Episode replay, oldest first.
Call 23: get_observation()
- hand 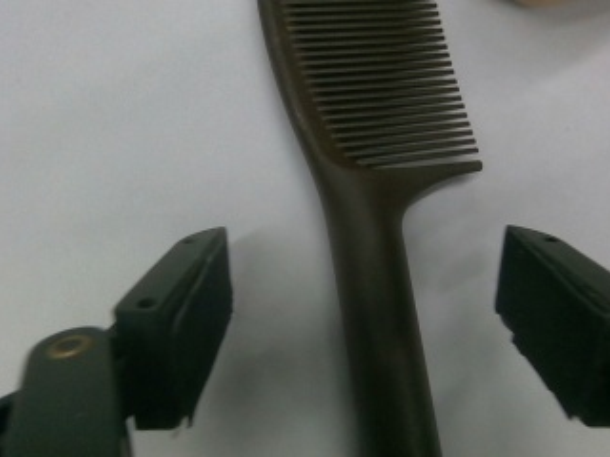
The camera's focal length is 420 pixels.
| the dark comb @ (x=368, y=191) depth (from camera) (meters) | 0.095 |
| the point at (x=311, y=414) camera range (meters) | 0.112 |
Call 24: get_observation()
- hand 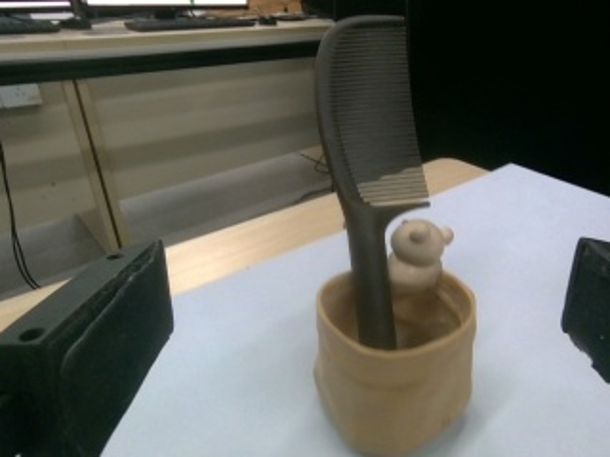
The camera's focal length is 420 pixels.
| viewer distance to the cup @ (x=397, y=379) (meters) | 0.174 |
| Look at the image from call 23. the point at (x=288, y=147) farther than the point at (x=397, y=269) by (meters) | 0.027 |
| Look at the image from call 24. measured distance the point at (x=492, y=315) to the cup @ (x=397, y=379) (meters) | 0.156 |
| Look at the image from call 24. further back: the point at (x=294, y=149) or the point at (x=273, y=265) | point at (x=294, y=149) |
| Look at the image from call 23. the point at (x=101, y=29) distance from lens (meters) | 0.119 |
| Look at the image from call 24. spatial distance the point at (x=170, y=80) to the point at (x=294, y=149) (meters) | 0.600 |
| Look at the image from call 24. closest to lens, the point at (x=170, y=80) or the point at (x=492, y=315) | point at (x=492, y=315) |
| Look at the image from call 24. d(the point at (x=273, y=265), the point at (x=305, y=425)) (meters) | 0.148 |
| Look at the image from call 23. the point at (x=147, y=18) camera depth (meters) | 0.120 |
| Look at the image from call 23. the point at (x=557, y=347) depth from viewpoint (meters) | 0.071 |
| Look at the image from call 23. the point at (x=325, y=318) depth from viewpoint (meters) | 0.114 |
